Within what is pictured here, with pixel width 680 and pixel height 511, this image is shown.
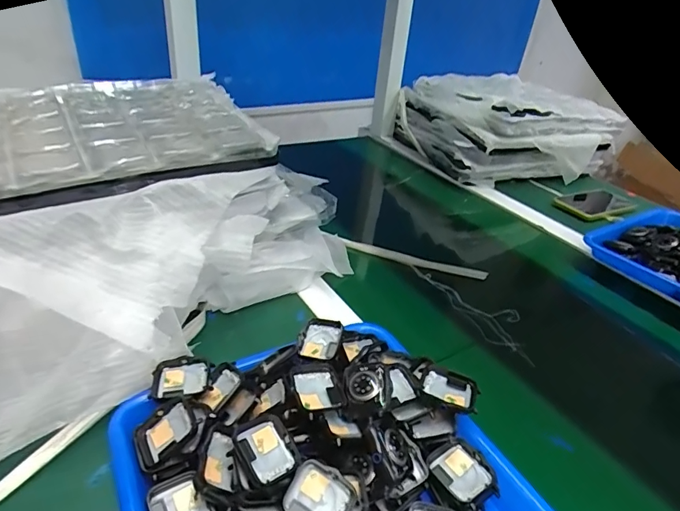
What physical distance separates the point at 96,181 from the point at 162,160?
58 mm

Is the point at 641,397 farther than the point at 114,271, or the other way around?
the point at 641,397

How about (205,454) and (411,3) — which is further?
(411,3)

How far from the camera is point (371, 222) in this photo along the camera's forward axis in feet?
3.663

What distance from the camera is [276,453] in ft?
1.025

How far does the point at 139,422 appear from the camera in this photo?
0.336 m

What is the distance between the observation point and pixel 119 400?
350mm

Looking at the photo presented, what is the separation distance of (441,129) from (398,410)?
631 mm

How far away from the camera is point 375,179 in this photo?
1.066 m

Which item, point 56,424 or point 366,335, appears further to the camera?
point 366,335

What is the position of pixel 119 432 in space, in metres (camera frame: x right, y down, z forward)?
(-0.161, 0.129, 0.330)

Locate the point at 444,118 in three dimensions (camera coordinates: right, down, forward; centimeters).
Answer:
(19.7, -25.9, 85.9)

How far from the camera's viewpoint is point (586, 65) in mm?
2044

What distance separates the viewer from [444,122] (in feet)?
2.781

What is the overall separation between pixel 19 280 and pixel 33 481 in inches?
5.63

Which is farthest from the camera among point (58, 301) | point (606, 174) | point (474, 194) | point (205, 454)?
point (606, 174)

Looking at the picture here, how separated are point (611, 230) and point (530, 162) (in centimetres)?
22.2

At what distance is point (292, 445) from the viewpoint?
317 millimetres

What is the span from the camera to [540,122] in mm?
805

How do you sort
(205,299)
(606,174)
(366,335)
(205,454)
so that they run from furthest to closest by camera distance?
1. (606,174)
2. (205,299)
3. (366,335)
4. (205,454)

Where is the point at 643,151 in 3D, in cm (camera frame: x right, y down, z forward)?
(142.7, -48.9, 213.0)

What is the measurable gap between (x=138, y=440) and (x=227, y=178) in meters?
0.228

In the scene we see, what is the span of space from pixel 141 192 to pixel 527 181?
2.327 feet
